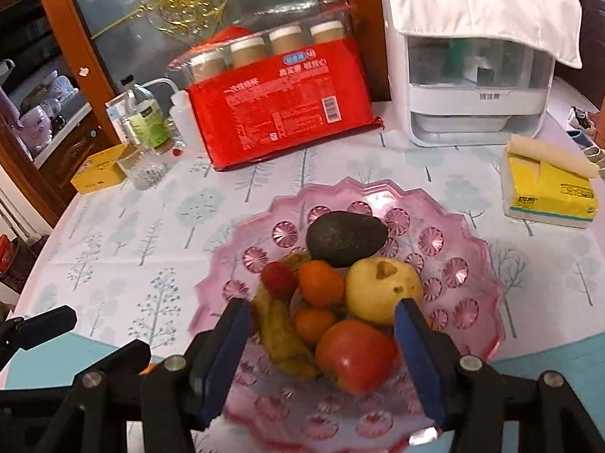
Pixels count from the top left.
Find the distance between the pink fruit tray and the camera.

around 0.199 m

Tell me the distance between the dark avocado located at (341, 238) and the red fruit located at (277, 278).

around 0.070 m

I need the width of the dark avocado.

around 0.053 m

Let's figure out how wide the red fruit located at (277, 278) is.

around 0.033 m

The length of the dark avocado is what?

around 0.075 m

